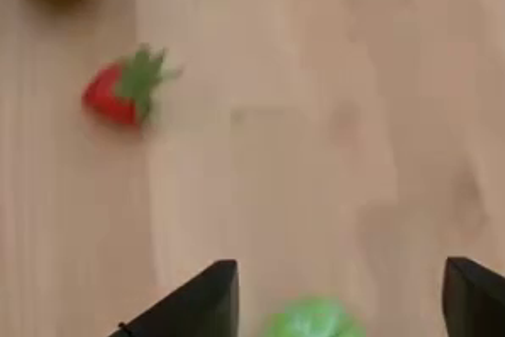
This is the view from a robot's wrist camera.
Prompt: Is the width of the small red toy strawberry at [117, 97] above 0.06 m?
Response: no

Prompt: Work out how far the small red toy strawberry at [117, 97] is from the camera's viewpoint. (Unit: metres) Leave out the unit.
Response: 0.272

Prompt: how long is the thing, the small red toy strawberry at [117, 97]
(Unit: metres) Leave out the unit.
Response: 0.042

